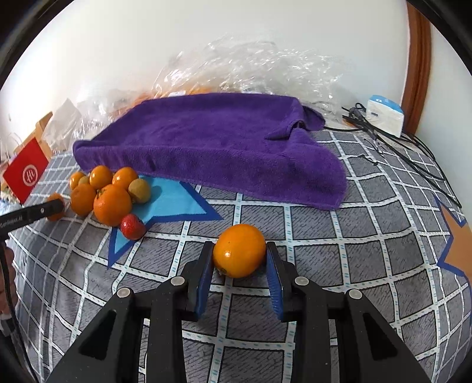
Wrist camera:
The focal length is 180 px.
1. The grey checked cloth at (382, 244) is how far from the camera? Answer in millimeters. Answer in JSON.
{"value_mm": 117}
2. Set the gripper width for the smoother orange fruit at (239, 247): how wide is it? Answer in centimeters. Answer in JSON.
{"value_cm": 3}
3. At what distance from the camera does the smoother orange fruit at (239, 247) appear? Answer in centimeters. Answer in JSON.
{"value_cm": 10}
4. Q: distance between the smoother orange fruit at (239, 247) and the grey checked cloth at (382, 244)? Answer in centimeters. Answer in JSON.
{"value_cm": 12}
